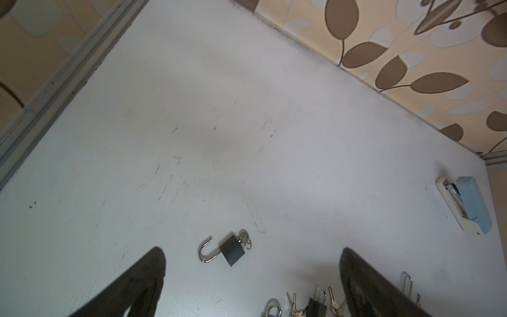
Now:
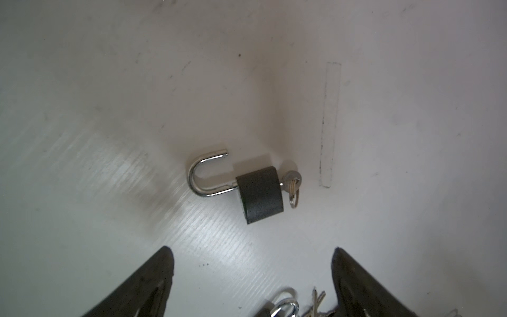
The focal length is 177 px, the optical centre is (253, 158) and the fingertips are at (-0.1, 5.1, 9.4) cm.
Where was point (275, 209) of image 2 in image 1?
[240, 253]
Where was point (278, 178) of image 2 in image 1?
[237, 239]
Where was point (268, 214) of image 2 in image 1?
[238, 257]
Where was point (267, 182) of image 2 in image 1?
[232, 242]
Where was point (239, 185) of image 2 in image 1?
[221, 250]
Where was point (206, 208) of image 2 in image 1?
[210, 268]
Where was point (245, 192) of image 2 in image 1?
[224, 251]
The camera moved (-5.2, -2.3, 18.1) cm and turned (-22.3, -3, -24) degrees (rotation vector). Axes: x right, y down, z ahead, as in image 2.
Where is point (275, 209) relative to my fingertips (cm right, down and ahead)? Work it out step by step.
Match in image 1: (240, 253)
Lens distortion: small, but non-square pixels can throw off triangulation
Estimated depth ≈ 12.6 cm
Right of the camera ≈ 1.6 cm
Down from the camera ≈ 3.4 cm
Offset = (right, down, depth) − fingertips = (1.6, 3.4, 12.6) − (-0.1, 5.1, 9.4) = (1.7, -1.7, 3.2) cm
Between the fingers? no
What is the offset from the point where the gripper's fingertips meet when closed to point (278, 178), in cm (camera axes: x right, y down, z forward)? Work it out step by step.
Match in image 1: (237, 239)
Lens distortion: small, but non-square pixels can throw off triangulation
Estimated depth ≈ 12.2 cm
Right of the camera = (x − centre x) × depth / focal length = (278 − 253) × 12.2 / 177 = 1.7 cm
Down from the camera = (y − centre y) × depth / focal length = (178 − 158) × 12.2 / 177 = 1.4 cm
Offset = (right, down, depth) − fingertips = (1.7, 1.4, 12.2) − (-0.1, 5.1, 9.4) = (1.8, -3.7, 2.8) cm
Between the fingers? no
